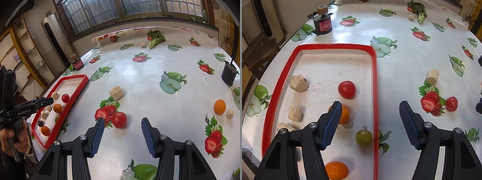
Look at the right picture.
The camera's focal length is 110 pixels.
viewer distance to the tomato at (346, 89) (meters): 0.188
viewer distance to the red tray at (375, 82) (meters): 0.201
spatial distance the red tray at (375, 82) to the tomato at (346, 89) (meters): 0.053
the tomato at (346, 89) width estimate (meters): 0.032
